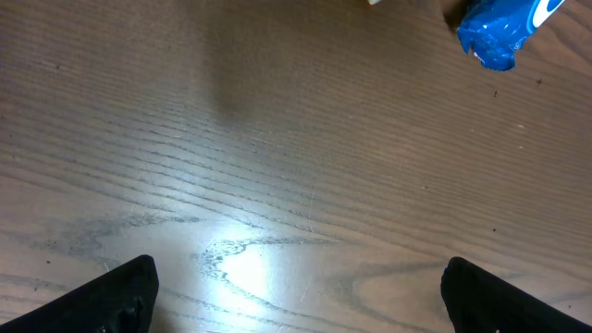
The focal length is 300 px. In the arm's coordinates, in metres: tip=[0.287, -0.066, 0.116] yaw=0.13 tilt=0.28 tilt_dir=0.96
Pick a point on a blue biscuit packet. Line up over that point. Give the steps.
Blue biscuit packet: pixel (500, 22)
Where the gripper would land: (263, 170)
Error right in the image ≈ 0.145 m
Error up in the image ≈ 0.099 m
Image right, in the arm's axes = (cos(yaw), sin(yaw)) = (cos(0.13), sin(0.13)) = (0.992, 0.130)
Image up, in the arm's axes = (-sin(yaw), cos(yaw)) = (-0.130, 0.992)
Move = error right × image right + error up × image up = 0.145 × (0.992, 0.130) + 0.099 × (-0.130, 0.992) = (0.131, 0.117) m
Target = tip + move = (0.287, -0.066) + (0.131, 0.117) = (0.418, 0.051) m
Distance to move = √(0.131² + 0.117²) = 0.176 m
Lined up before moving (within 0.02 m)? 0.176 ≥ 0.02, so no
